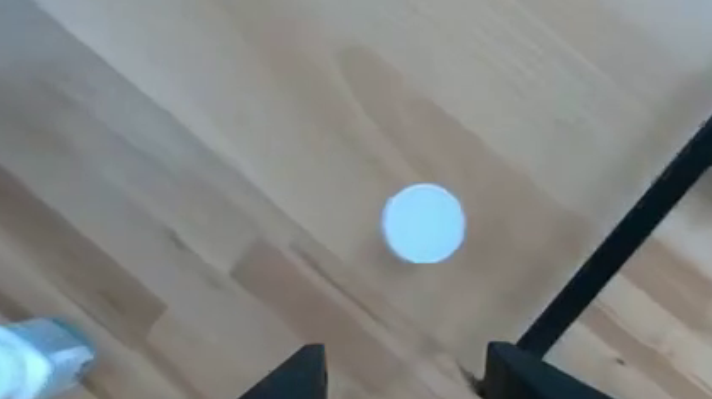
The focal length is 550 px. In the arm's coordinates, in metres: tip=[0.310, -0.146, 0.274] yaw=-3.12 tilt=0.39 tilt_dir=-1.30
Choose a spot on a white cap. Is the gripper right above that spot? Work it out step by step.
White cap: pixel (422, 213)
Where the gripper would land: (418, 321)
Error right in the picture ~ 0.001 m
Error up in the picture ~ 0.039 m
Picture right, in the arm's axes = (cos(yaw), sin(yaw)) = (cos(-3.12), sin(-3.12)) = (-1.000, -0.022)
Picture up, in the arm's axes = (-sin(yaw), cos(yaw)) = (0.022, -1.000)
Move = error right * picture right + error up * picture up = 0.001 * (-1.000, -0.022) + 0.039 * (0.022, -1.000) = (0.000, -0.039) m
Target = tip + move = (0.310, -0.146) + (0.000, -0.039) = (0.310, -0.185) m
Length of the move = sqrt(0.000**2 + (-0.039)**2) = 0.039 m
Lined up (within 0.02 m)? 0.039 >= 0.02, so no
